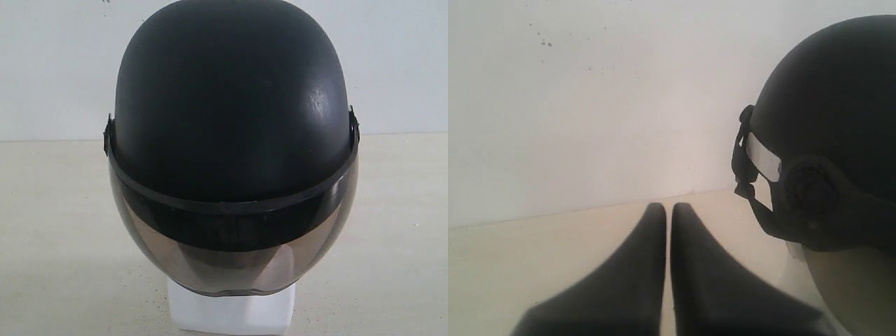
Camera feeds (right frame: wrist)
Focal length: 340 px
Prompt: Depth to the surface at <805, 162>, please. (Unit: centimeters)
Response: 18.8 cm.

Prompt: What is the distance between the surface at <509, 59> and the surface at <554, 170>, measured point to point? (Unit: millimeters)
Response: ~212 mm

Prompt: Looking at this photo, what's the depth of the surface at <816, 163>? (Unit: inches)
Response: That's 7.3 in.

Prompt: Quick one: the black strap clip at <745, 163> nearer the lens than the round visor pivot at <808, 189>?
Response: Nope

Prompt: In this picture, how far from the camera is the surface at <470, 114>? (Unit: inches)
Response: About 21.8 in.

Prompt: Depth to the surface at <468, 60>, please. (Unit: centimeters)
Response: The depth is 51.4 cm.

